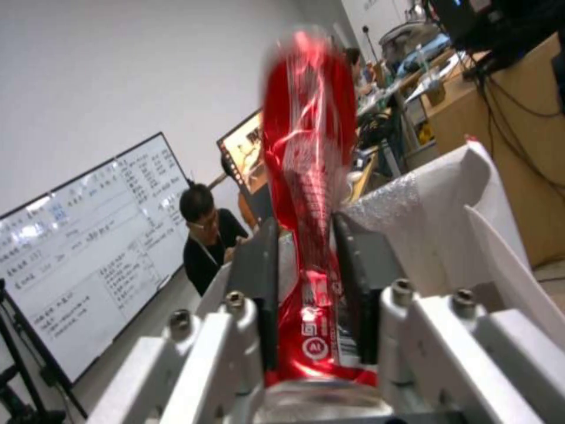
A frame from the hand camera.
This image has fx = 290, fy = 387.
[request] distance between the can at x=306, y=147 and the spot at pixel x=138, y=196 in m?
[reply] Approximately 2.67 m.
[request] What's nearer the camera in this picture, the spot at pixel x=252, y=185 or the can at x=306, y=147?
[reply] The can at x=306, y=147.
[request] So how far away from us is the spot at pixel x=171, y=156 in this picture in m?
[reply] Approximately 2.84 m.
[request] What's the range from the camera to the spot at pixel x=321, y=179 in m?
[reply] Approximately 0.12 m.
